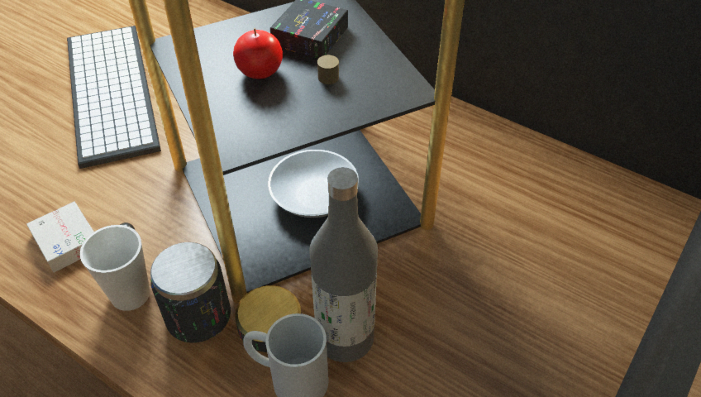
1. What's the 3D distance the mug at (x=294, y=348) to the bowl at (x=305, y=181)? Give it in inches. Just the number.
11.9
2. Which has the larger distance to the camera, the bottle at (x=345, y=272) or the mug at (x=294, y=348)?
mug
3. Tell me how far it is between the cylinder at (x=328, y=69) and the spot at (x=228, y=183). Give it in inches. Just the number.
12.3
